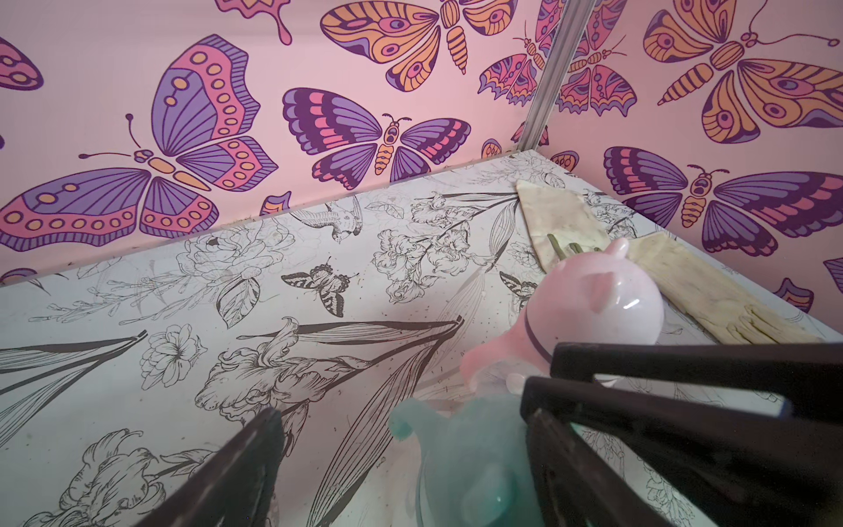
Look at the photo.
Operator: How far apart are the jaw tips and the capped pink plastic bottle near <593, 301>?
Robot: The fingertips are 0.121 meters from the capped pink plastic bottle near <593, 301>.
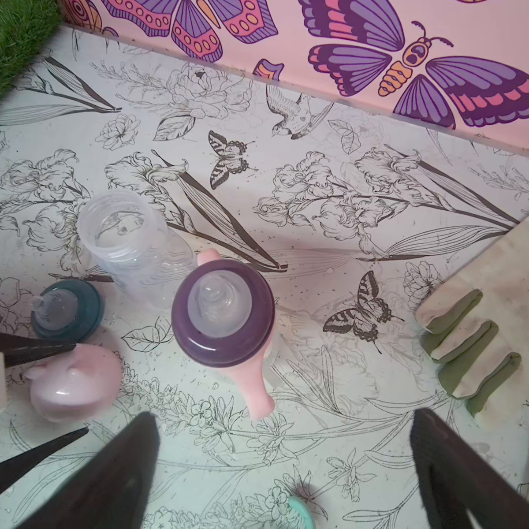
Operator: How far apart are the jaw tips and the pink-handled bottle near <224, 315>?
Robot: The fingertips are 0.095 meters from the pink-handled bottle near <224, 315>.
